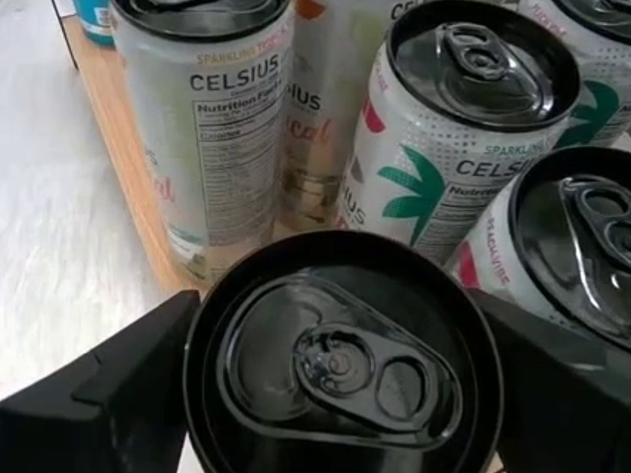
Prompt: Length of the straight line joining the spot at pixel [503, 278] and the canned beverage near [339, 374]?
Response: 46 millimeters

Prompt: whether the spot at pixel [485, 223] is farther from the viewer than the canned beverage near [339, 374]
Return a boolean.
Response: true

Prompt: Distance of the spot at pixel [74, 256] from the lens?
Response: 303 millimeters

Prompt: How much is the distance from the spot at pixel [126, 108] to the spot at pixel [410, 447]?
Response: 303 millimeters

Prompt: Which of the spot at pixel [503, 278] or the spot at pixel [229, 8] is the shorter distance from the camera?
Response: the spot at pixel [503, 278]

Prompt: Please tell me the depth of the spot at pixel [410, 447] as seen from the camera.
Response: 79 millimeters

Prompt: For this photo, is the spot at pixel [531, 441] or the spot at pixel [126, 108] closer to the camera?
Response: the spot at pixel [531, 441]

